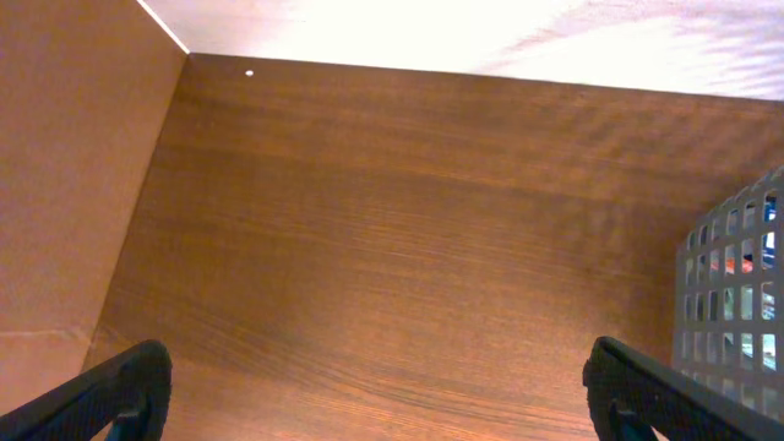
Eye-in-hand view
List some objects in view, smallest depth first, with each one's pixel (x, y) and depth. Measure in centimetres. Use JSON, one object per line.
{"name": "gray plastic basket", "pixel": [729, 335], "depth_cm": 32.1}
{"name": "brown cardboard box", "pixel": [87, 88], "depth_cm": 46.0}

